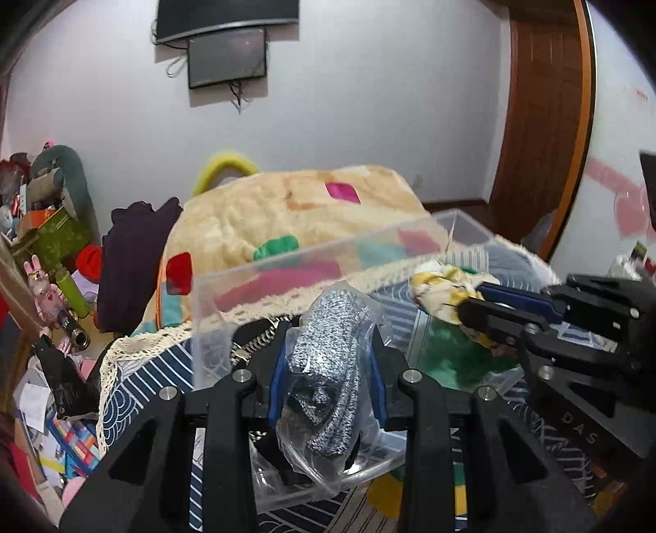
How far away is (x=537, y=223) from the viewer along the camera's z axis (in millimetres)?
1460

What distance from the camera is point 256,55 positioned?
857 millimetres

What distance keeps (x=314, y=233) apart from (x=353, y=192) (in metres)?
0.233

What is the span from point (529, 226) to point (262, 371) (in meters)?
2.234

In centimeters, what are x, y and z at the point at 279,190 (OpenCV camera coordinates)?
(-12.7, -19.3, 62.1)

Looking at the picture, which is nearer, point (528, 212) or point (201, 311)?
point (201, 311)

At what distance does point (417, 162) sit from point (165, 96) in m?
1.636

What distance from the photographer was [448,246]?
25.9 cm

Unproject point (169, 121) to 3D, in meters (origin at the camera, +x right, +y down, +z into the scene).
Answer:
(-0.819, -0.742, 0.953)

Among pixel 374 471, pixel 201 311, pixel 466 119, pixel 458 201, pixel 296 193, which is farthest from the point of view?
pixel 458 201

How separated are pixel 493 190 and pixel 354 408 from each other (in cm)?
243.1

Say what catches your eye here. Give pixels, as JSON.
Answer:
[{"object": "clear plastic bin", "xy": [311, 262]}]

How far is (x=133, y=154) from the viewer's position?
960 millimetres

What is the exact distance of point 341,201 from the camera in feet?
2.039

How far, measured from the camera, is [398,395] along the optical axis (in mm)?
69

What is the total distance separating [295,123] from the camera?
121.4cm

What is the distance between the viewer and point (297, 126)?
4.028 ft

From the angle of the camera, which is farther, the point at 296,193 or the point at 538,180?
the point at 538,180
